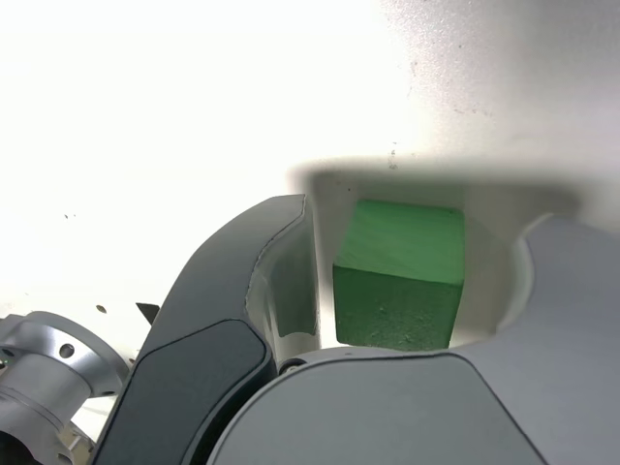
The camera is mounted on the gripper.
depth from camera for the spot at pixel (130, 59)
roughly 14.3 cm
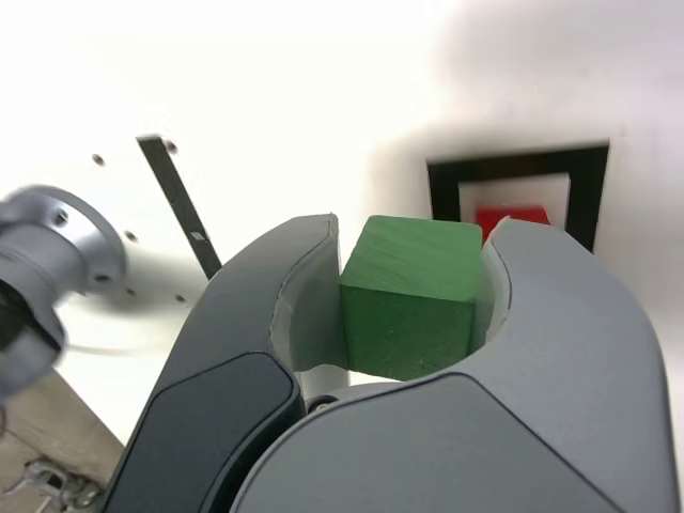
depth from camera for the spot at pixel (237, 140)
roughly 26.8 cm
